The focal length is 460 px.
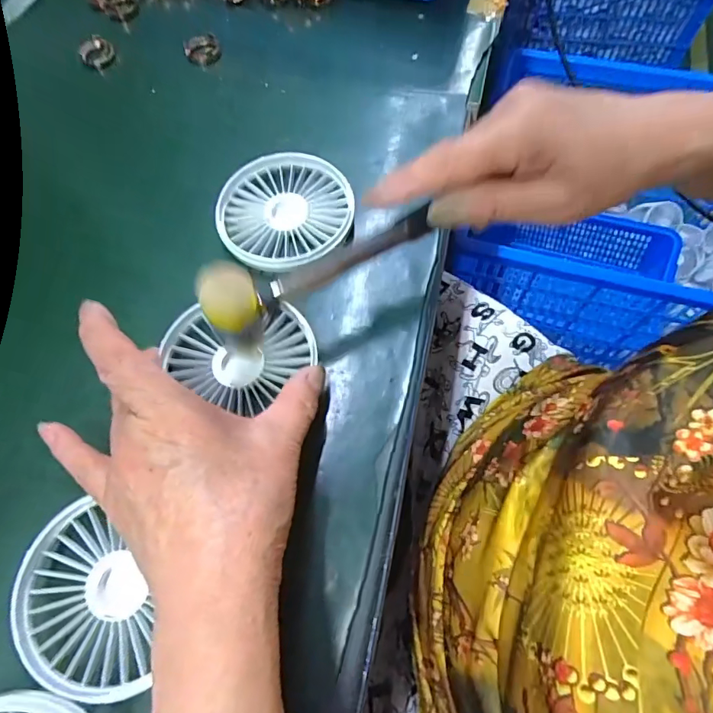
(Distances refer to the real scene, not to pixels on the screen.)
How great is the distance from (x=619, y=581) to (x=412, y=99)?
32.7 cm

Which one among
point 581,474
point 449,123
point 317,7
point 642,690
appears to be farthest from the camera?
point 317,7

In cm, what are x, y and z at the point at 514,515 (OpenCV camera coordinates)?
(8.7, 8.8, 25.6)

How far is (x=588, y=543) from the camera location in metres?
0.188

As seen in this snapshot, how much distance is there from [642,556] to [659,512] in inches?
0.75

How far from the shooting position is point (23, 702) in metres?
0.191

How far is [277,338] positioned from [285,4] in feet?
1.009

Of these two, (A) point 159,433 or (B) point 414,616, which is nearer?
(A) point 159,433

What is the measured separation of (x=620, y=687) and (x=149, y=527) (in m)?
0.176

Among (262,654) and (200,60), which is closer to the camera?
(262,654)

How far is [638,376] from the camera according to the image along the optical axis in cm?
21.2

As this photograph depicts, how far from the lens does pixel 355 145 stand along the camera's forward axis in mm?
332

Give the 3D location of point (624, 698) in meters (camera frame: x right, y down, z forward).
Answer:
(0.087, 0.112, 0.150)

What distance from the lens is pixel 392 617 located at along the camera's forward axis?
1.291ft

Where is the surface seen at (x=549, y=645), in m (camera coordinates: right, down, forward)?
(0.074, 0.111, 0.177)

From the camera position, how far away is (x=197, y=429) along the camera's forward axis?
0.625 ft

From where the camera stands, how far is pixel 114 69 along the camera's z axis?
0.371 m

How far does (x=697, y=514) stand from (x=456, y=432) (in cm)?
25.8

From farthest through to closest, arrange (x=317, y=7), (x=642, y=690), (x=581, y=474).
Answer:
(x=317, y=7)
(x=581, y=474)
(x=642, y=690)

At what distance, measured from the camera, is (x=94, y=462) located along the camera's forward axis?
221mm

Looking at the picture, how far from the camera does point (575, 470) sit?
210mm

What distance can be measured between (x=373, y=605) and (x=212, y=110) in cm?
35.7

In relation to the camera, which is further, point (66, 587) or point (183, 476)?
point (66, 587)
